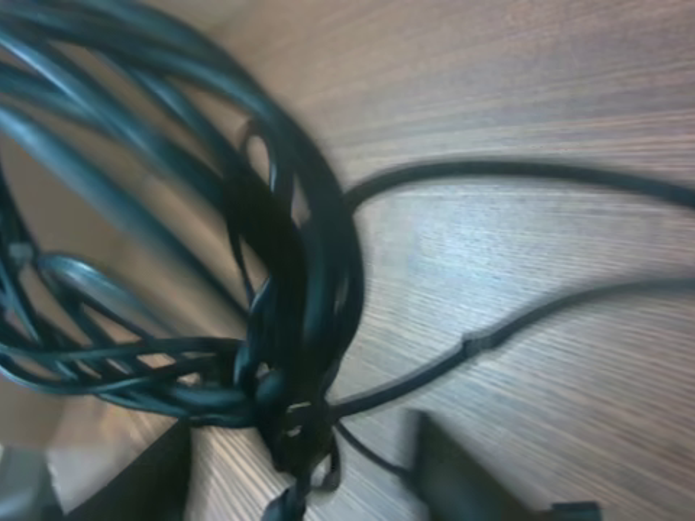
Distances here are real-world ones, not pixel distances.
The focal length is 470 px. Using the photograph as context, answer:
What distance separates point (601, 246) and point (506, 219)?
54 mm

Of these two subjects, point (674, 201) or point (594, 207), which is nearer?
point (674, 201)

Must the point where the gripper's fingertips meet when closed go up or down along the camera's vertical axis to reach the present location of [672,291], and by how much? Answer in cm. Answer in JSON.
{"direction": "up", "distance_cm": 2.2}

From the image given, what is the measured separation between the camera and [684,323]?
20.1 cm

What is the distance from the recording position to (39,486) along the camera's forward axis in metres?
2.00

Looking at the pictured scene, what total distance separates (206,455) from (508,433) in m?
0.29

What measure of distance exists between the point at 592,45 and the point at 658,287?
0.464ft

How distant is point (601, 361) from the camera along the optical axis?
218 millimetres

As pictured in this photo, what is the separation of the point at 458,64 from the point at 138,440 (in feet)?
1.69

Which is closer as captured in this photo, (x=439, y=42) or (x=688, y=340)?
(x=688, y=340)

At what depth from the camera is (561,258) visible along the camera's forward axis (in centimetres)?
24.5

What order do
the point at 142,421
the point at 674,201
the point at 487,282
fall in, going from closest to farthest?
the point at 674,201 → the point at 487,282 → the point at 142,421

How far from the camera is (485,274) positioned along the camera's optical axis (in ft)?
0.89

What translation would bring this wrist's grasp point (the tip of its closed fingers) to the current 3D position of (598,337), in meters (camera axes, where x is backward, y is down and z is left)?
(-0.127, 0.001, -0.121)

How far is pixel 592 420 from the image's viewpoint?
21.3 centimetres

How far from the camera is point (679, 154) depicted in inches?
8.70

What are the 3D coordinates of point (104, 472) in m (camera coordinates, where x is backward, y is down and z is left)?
(-0.575, 0.272, 0.311)

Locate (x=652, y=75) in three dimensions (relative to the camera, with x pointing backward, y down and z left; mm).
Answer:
(-240, -90, -148)

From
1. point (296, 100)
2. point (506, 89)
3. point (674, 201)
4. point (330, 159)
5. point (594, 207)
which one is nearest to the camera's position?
point (674, 201)

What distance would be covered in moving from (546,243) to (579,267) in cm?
2.2

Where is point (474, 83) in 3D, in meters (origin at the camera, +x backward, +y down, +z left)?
(-0.322, -0.119, -0.084)

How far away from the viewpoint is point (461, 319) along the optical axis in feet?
0.90

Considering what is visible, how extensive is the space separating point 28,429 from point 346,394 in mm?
737

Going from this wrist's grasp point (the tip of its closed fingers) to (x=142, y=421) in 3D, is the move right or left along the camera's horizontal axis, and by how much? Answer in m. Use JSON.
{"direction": "left", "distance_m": 0.235}

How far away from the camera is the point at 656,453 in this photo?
0.639 feet

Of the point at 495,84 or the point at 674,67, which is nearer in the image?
the point at 674,67

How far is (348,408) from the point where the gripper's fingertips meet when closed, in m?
0.23
